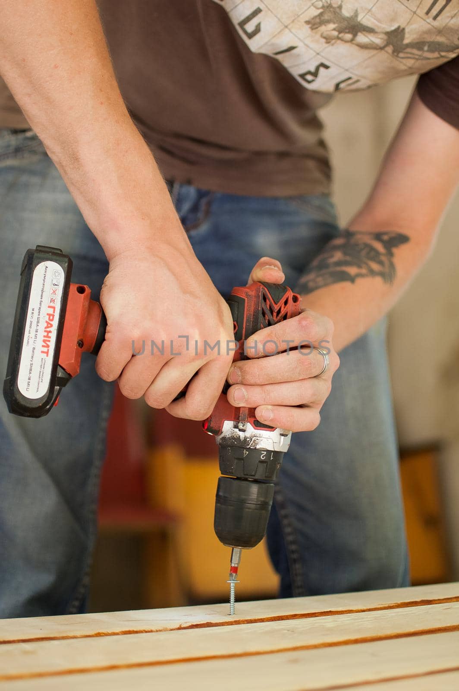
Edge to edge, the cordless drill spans 17.6 centimeters.
